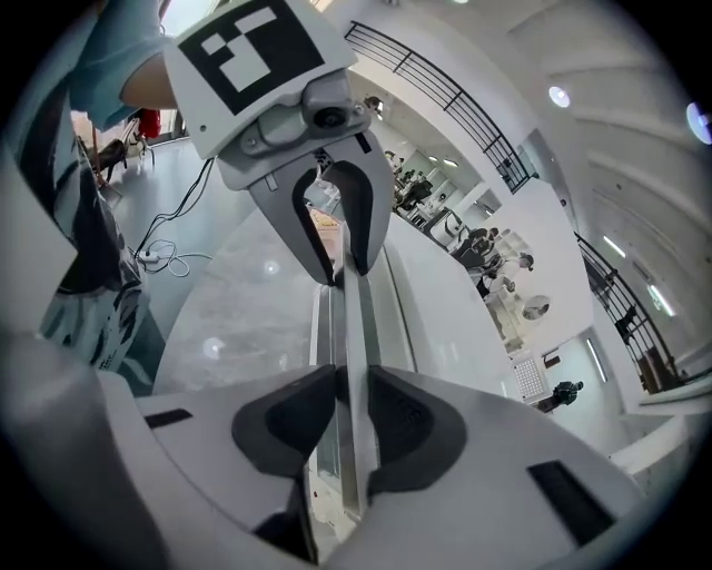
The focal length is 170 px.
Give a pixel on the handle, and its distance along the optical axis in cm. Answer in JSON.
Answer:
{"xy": [354, 333], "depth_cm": 11.4}

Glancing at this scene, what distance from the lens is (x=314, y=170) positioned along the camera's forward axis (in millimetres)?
96

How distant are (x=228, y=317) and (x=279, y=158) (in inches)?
11.34

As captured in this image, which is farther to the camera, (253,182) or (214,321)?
(214,321)

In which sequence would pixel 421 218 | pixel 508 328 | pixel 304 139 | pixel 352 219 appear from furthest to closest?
pixel 421 218 → pixel 508 328 → pixel 352 219 → pixel 304 139

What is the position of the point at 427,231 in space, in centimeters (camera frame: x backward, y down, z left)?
(-432.7, -144.4, -202.1)

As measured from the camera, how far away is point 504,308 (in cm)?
249.2

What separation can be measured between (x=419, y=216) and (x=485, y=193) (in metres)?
2.160

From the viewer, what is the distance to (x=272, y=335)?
0.285 metres

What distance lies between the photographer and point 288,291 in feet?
1.193

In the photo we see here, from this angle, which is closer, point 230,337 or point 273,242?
point 230,337

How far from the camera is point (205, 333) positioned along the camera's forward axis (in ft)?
0.724

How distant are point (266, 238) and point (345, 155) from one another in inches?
15.96

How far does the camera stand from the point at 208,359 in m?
0.203

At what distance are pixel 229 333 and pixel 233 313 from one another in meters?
0.039

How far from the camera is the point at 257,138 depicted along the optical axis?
0.072 metres

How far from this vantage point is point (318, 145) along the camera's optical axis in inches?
3.37

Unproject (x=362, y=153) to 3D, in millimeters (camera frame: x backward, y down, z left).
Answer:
(-97, -88, -5)
